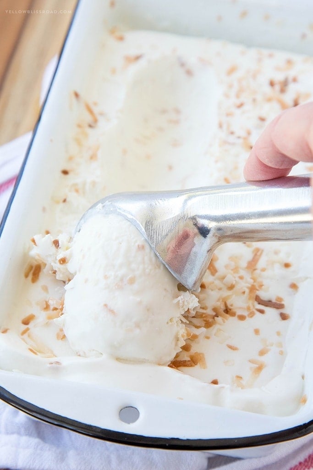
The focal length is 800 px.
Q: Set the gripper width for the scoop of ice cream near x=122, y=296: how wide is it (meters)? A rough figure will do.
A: 0.05 m.
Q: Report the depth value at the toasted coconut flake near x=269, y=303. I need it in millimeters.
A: 323 mm.
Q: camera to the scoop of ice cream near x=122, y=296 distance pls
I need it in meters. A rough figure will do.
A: 0.30 m.
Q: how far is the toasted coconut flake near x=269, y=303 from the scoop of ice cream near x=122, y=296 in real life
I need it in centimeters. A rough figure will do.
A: 6 cm.
